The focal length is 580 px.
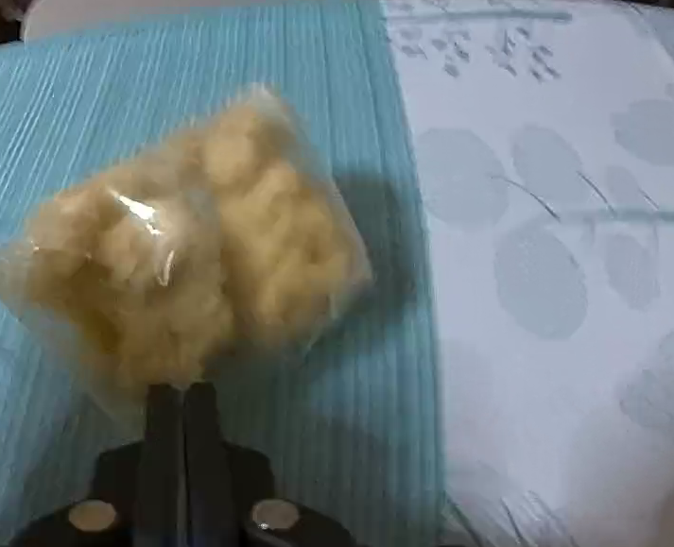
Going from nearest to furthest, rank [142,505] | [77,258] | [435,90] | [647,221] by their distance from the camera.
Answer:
[142,505] → [77,258] → [647,221] → [435,90]

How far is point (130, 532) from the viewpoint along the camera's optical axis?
75 mm

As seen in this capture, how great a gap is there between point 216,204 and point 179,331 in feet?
0.103

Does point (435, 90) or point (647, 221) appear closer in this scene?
point (647, 221)

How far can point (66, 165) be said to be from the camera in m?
0.195

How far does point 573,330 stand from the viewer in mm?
158

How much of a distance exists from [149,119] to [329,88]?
0.231ft

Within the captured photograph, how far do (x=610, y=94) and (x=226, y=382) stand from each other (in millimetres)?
188

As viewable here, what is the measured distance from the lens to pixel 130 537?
0.245 feet

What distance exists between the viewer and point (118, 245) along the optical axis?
0.410ft

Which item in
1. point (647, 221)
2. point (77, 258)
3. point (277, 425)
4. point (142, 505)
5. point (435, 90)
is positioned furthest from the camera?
point (435, 90)

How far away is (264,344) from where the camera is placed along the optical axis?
13.9 cm

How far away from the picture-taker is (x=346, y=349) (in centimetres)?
15.5

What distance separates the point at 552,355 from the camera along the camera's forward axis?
154 mm

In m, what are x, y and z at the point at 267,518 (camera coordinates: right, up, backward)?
(-0.009, -0.036, -0.079)

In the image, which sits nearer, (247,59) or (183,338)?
(183,338)

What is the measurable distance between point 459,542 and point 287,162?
102mm

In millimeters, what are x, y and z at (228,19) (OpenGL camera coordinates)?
(-45, 116, -245)

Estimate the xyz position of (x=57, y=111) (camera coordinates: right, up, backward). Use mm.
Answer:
(-114, 68, -214)

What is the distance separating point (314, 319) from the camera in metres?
0.143

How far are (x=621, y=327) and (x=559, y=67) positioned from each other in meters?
0.119

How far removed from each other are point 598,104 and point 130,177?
0.182 m

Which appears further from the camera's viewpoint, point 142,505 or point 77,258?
point 77,258
